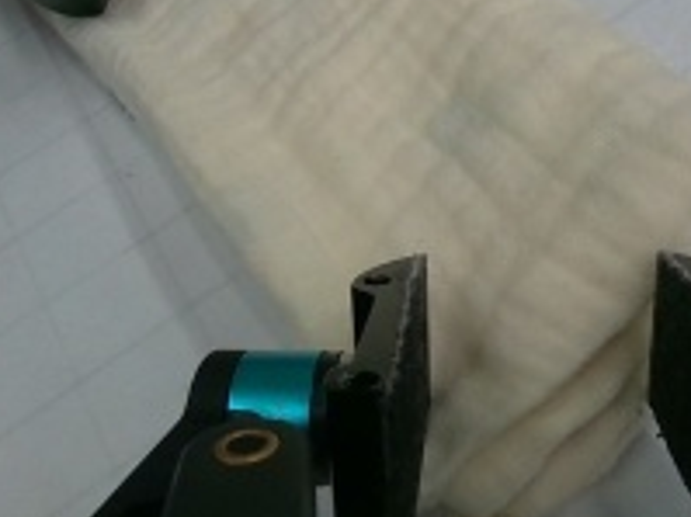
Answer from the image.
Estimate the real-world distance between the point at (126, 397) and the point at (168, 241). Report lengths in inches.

Approximately 1.2 in.

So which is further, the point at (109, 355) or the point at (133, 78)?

The point at (133, 78).

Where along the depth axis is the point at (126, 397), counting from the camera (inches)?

Approximately 5.4 in.

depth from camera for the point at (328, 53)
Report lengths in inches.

Approximately 5.8 in.

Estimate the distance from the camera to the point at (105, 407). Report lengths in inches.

Approximately 5.4 in.

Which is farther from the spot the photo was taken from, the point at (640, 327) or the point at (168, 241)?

The point at (168, 241).

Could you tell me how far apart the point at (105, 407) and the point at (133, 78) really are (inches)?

Approximately 2.8 in.

